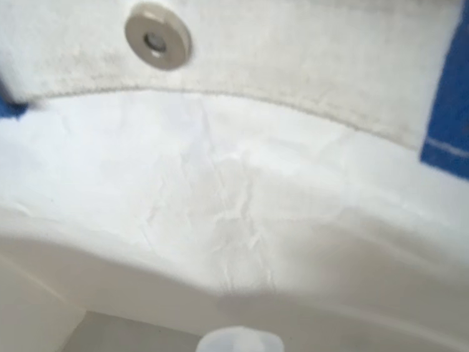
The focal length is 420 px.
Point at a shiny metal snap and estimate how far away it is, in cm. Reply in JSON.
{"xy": [154, 30], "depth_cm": 9.0}
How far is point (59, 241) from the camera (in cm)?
19.0
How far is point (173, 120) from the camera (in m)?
0.113
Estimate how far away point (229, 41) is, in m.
0.088
